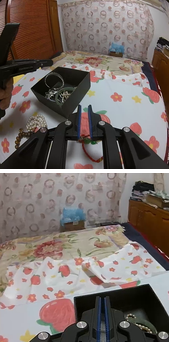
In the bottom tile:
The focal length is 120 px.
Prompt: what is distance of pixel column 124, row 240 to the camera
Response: 1.044 metres

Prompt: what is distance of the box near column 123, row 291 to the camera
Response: 0.183 metres

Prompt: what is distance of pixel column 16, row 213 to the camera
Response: 1.634 metres

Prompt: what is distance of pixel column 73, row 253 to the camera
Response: 0.939 metres

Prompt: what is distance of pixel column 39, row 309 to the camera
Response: 0.229 metres

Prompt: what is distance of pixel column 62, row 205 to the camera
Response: 1.790 metres

